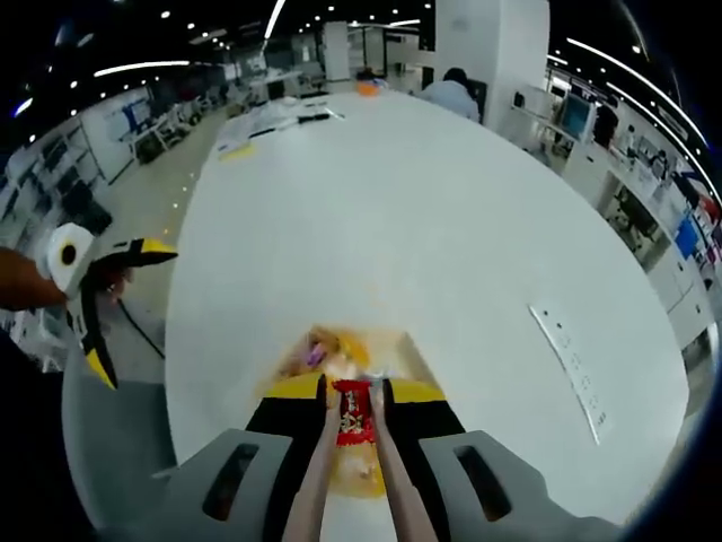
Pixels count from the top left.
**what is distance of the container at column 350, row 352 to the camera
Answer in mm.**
Approximately 258 mm.

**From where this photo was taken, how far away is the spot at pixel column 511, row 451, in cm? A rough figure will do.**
Approximately 19 cm.

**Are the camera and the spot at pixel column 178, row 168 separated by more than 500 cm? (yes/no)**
No.

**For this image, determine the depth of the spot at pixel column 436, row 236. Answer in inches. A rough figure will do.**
Approximately 16 in.

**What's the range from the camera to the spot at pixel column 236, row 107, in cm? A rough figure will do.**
Approximately 400 cm.

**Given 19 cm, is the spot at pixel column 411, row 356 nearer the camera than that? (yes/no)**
No.

